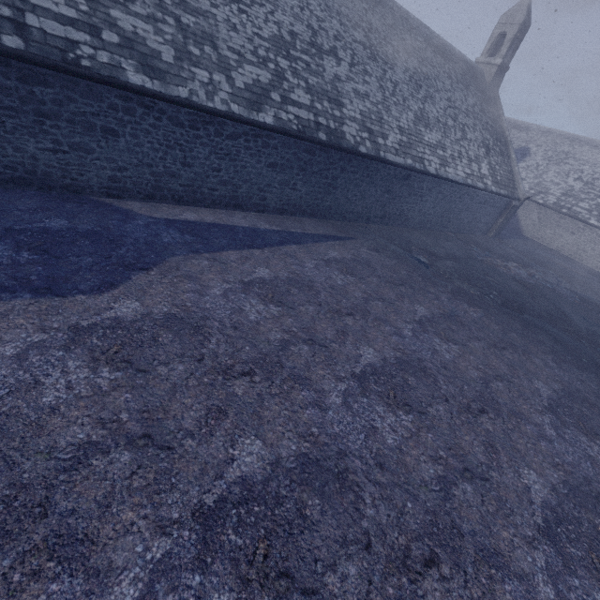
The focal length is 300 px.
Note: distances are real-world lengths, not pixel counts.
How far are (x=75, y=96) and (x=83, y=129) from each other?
2.26ft

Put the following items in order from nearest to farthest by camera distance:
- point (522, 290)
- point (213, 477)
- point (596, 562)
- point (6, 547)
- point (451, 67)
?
1. point (6, 547)
2. point (213, 477)
3. point (596, 562)
4. point (522, 290)
5. point (451, 67)

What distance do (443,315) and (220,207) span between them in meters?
7.97

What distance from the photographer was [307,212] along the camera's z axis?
12.2m

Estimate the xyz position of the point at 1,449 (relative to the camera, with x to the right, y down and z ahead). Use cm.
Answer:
(-311, 156, 312)

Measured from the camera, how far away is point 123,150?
7902 millimetres

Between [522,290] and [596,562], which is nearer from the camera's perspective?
[596,562]

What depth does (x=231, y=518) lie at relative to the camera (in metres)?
3.25

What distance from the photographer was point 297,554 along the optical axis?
10.4 feet

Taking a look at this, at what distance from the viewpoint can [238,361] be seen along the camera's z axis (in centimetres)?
506

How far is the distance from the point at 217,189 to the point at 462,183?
13.4 meters

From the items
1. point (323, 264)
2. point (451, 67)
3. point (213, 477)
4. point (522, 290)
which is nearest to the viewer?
point (213, 477)

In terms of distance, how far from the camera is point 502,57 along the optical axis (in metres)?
19.8

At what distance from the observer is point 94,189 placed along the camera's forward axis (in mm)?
8109

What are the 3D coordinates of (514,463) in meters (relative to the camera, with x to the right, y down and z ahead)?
(3.65, 2.78, 5.11)

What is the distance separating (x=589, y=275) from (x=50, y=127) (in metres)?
30.4

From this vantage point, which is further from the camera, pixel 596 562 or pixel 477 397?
pixel 477 397

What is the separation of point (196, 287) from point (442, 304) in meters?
7.43

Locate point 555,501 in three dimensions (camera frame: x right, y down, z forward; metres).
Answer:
(4.04, 3.18, 4.74)

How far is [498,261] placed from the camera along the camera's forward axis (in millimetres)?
16531

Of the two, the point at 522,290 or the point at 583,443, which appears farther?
the point at 522,290

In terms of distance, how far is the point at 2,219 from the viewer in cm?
619

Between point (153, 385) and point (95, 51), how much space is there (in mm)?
7683
